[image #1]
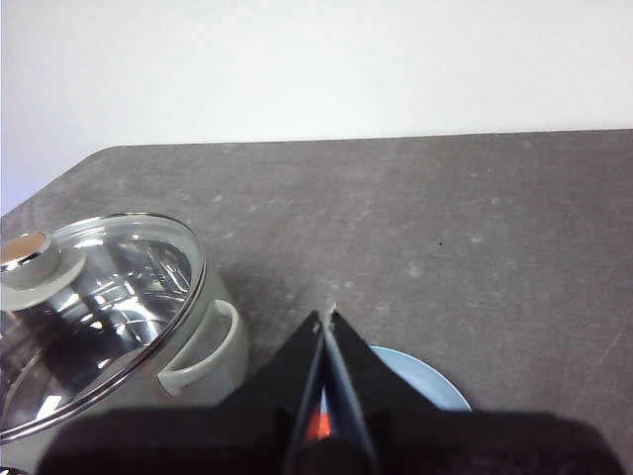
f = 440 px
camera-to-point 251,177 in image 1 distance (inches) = 29.9
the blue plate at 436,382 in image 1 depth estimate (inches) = 14.4
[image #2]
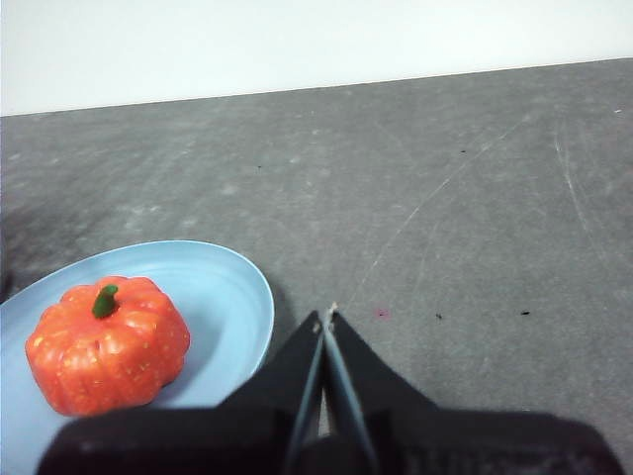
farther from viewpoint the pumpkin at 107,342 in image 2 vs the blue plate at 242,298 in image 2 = blue plate
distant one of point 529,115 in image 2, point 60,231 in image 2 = point 529,115 in image 2
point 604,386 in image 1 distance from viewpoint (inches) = 14.0
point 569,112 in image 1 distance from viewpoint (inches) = 26.2
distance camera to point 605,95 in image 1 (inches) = 25.0
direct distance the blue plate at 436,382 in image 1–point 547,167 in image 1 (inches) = 15.2
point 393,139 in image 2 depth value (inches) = 20.6
